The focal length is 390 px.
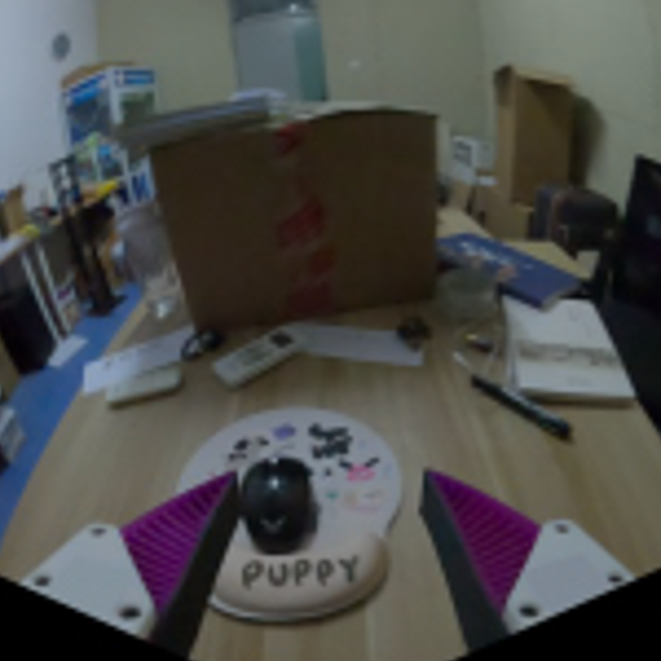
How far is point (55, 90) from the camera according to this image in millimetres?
2201

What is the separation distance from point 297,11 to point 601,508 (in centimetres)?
399.7

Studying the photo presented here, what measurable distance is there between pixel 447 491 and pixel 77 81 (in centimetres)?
385.7

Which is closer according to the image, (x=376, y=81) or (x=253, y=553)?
(x=253, y=553)

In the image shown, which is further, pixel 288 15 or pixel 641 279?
pixel 288 15

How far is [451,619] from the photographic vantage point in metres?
0.229

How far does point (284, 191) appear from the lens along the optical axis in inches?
20.23

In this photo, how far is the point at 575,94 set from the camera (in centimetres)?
159.2

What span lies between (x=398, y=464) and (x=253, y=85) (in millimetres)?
3734

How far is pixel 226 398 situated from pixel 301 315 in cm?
20.2

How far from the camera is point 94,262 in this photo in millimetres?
2358

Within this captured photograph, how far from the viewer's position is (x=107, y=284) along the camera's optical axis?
2.491 meters

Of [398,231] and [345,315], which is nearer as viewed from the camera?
[398,231]

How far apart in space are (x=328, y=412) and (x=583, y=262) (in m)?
1.548

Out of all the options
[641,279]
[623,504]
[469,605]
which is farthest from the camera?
[641,279]

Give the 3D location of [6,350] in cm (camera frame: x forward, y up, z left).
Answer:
(170.1, -12.2, 195.9)

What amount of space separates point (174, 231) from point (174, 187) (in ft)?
0.221

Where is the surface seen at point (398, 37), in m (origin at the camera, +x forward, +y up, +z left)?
(2.762, 2.719, -0.652)

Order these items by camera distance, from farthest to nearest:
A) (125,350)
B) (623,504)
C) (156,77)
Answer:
1. (156,77)
2. (125,350)
3. (623,504)

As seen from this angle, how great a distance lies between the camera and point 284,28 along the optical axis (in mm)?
2759

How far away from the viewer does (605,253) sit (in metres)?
1.057

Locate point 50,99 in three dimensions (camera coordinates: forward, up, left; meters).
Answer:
(2.177, 2.029, 2.433)

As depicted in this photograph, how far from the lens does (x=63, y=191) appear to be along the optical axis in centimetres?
205.9
